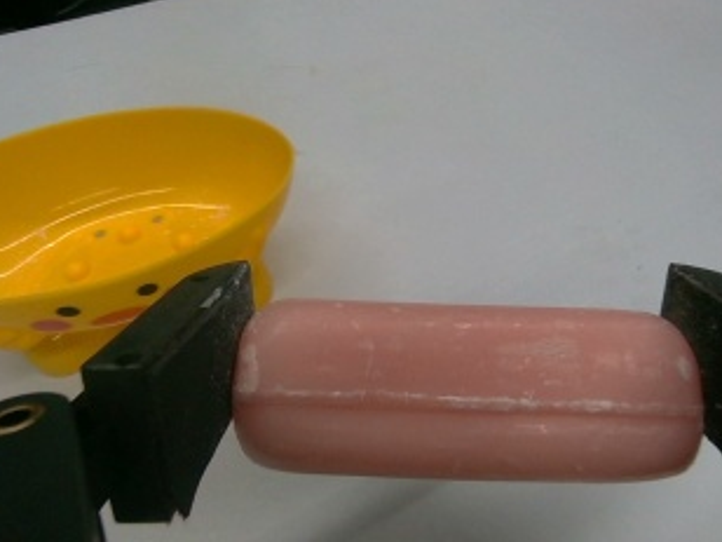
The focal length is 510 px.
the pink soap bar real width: 2.7 cm.
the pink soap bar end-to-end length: 7.2 cm.
